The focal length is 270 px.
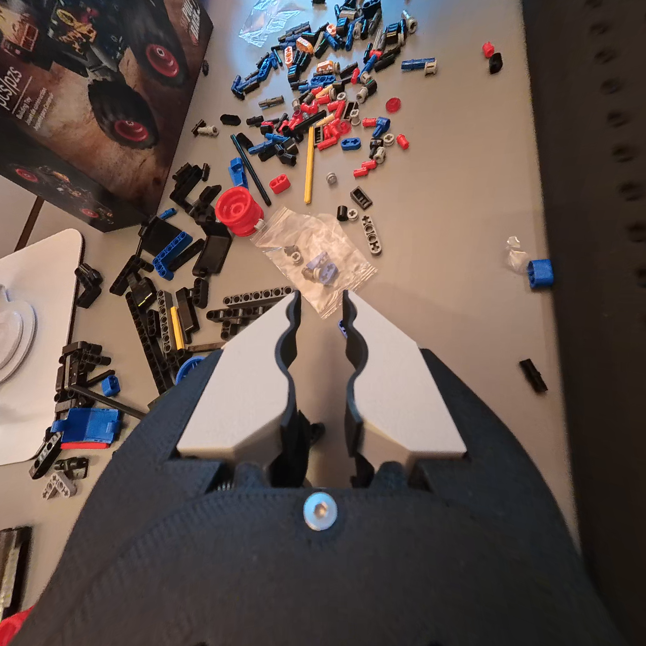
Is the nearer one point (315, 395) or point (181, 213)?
point (315, 395)

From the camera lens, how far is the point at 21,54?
16.8 centimetres

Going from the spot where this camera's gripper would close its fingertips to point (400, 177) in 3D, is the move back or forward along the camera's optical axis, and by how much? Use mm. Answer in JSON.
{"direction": "forward", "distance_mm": 36}

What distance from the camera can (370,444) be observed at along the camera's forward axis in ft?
0.227

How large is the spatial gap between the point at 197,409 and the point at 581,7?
0.290 metres

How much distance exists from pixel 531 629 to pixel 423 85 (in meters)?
0.278

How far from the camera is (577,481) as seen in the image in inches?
4.60

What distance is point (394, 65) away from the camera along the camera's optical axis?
21.6cm

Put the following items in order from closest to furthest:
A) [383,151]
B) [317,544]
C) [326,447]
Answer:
[317,544]
[326,447]
[383,151]

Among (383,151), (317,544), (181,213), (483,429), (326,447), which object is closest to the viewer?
(317,544)

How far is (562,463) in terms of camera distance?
4.82 inches

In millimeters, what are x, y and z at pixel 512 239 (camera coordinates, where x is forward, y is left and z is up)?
(154, -107, 47)

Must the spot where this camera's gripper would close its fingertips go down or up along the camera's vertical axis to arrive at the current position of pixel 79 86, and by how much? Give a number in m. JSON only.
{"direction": "up", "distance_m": 0.155}

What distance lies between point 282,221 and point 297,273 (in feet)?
0.149

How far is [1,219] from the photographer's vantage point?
0.350 meters

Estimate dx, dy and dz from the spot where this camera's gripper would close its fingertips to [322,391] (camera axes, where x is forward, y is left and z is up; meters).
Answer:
(0.013, 0.000, -0.057)

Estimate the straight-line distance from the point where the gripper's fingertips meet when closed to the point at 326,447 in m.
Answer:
0.087

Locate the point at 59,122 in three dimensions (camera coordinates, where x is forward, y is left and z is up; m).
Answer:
(0.187, 0.182, 0.138)

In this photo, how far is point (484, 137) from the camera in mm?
176

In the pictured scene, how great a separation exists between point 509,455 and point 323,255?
0.488 feet

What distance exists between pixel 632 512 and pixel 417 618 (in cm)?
12.4

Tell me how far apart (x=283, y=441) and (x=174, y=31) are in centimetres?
39.4

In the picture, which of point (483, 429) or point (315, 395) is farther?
point (315, 395)

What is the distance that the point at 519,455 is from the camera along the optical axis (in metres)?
0.062

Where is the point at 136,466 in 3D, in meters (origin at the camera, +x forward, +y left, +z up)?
(0.060, 0.041, -0.032)

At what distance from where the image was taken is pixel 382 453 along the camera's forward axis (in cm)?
6.7

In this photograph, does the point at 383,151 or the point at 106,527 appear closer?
the point at 106,527
